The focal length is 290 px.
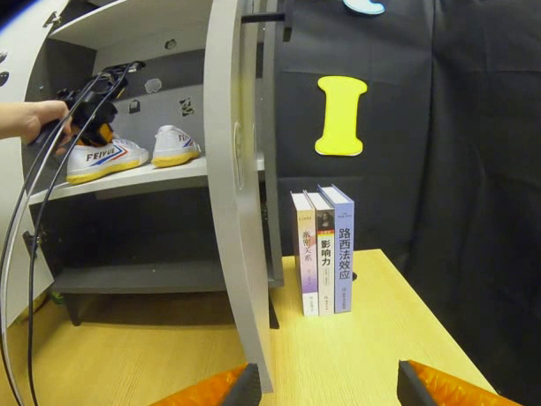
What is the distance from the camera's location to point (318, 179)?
2.686 feet

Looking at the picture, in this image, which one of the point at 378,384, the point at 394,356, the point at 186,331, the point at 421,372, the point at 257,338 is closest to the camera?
the point at 421,372

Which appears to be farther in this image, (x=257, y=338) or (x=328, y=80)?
(x=328, y=80)

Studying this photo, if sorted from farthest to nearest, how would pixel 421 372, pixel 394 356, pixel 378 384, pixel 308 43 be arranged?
pixel 308 43 → pixel 394 356 → pixel 378 384 → pixel 421 372

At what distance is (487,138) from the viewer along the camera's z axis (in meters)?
0.593

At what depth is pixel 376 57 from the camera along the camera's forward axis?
2.473 feet

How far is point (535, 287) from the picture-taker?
0.425 metres

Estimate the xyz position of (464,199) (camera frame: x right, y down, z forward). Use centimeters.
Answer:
(56.5, -3.2, 69.0)

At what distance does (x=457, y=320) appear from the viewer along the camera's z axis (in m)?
0.679

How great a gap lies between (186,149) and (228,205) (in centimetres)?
35.8

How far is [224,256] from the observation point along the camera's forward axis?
0.165 m

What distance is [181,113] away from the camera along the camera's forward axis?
65.3 cm

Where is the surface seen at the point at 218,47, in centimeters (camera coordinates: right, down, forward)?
(-3.4, -10.0, 13.5)

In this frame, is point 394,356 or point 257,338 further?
point 394,356

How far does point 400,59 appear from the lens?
76.1 cm

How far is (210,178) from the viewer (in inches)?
6.08

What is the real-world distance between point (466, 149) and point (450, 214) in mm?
243

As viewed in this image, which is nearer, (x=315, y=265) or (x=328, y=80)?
(x=315, y=265)

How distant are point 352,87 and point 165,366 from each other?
909 mm

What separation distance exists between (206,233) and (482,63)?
960 mm

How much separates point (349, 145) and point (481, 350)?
0.836 m

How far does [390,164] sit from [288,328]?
2.141 feet

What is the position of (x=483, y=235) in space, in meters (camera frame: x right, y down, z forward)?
(0.589, 0.085, 0.618)
